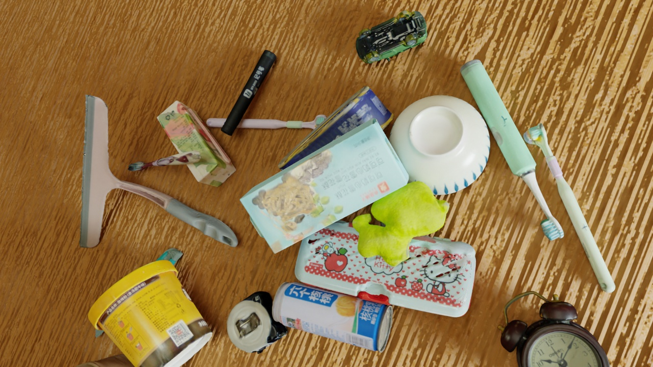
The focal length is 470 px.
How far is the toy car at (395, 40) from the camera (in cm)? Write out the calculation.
Endpoints: (357, 53), (425, 21)
Real size ≈ 9.5 cm
Size in the image = √((425 - 357)² + (53 - 21)²) = 75 px
Distance from the camera = focal length × real size / size in the image = 470 × 9.5 / 75 = 59.5 cm
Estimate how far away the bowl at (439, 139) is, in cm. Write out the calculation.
Endpoints: (389, 139), (490, 139)
Real size ≈ 11.5 cm
Size in the image = 490 - 389 = 101 px
Distance from the camera = focal length × real size / size in the image = 470 × 11.5 / 101 = 53.5 cm
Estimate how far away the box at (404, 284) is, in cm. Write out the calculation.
Endpoints: (299, 248), (474, 283)
Real size ≈ 20.1 cm
Size in the image = √((474 - 299)² + (283 - 248)²) = 178 px
Distance from the camera = focal length × real size / size in the image = 470 × 20.1 / 178 = 53.1 cm
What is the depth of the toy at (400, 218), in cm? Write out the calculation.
Endpoints: (361, 255), (432, 191)
Real size ≈ 10.3 cm
Size in the image = √((432 - 361)² + (255 - 191)²) = 96 px
Distance from the camera = focal length × real size / size in the image = 470 × 10.3 / 96 = 50.4 cm
